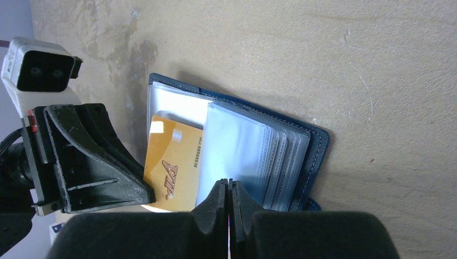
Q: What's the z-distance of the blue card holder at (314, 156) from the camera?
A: 133 mm.
